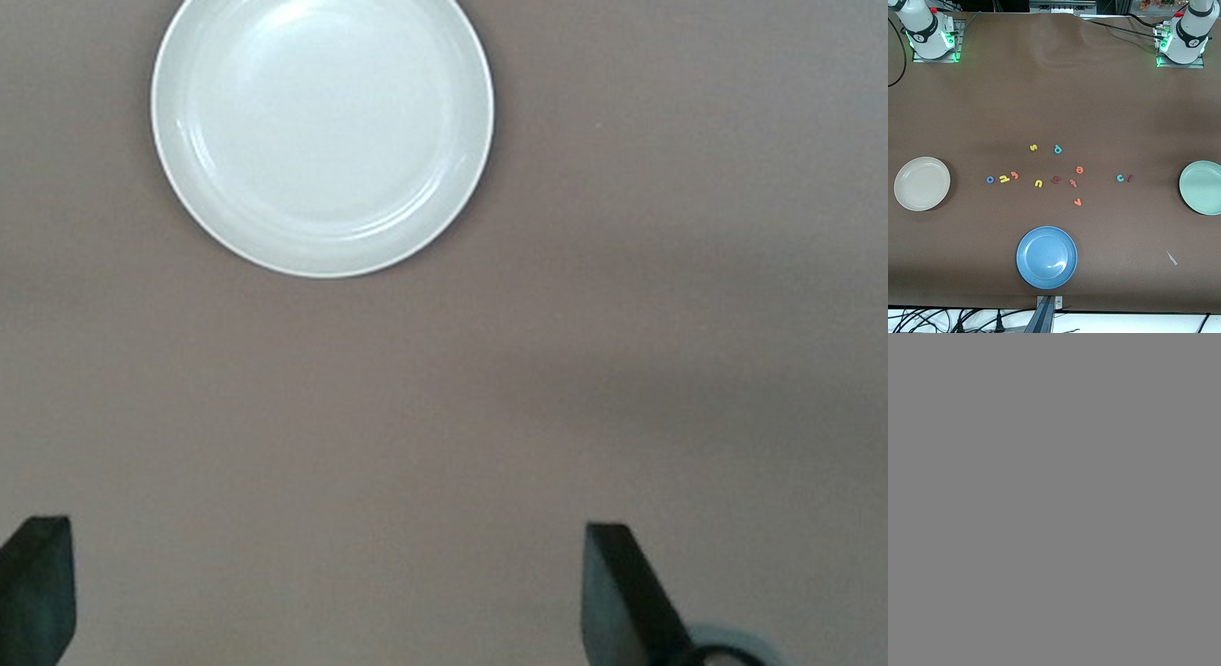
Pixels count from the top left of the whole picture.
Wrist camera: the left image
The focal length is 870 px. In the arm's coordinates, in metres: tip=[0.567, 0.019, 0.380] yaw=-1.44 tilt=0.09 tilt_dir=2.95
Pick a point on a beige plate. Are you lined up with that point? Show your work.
Beige plate: at (323, 106)
Going straight down, the gripper lands at: (388, 197)
Offset right in the picture ≈ -0.038 m
Offset up in the picture ≈ 0.055 m
Picture right, in the arm's axes = (cos(yaw), sin(yaw)) = (cos(-1.44), sin(-1.44)) = (0.130, -0.991)
Picture up, in the arm's axes = (-sin(yaw), cos(yaw)) = (0.991, 0.130)
Move = offset right × picture right + offset up × picture up = -0.038 × (0.130, -0.991) + 0.055 × (0.991, 0.130) = (0.050, 0.045) m
Goal = tip + move = (0.567, 0.019) + (0.050, 0.045) = (0.617, 0.064) m
Distance to move = √(0.050² + 0.045²) = 0.067 m
Lined up (within 0.02 m)? 0.067 ≥ 0.02, so no
